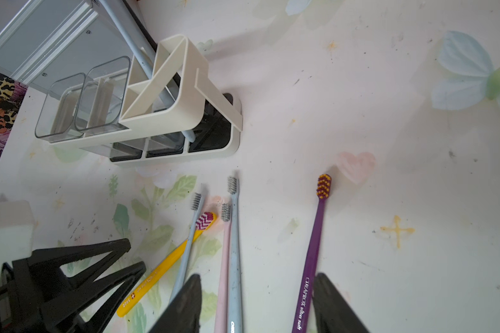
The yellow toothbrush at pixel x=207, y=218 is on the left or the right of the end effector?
Left
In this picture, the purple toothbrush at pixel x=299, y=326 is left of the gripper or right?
Right
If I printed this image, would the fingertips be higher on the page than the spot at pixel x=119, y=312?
Yes
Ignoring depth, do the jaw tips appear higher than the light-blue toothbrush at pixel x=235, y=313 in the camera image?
Yes
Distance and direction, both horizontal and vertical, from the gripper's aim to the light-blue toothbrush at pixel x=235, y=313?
2.4 cm to the left; 15.0 cm down
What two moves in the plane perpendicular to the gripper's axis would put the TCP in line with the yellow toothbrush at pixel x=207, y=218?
6.2 cm to the left; 9.2 cm down
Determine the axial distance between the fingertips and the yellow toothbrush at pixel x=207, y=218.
14.5 cm
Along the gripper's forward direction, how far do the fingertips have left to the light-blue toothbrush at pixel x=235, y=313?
7.4 cm
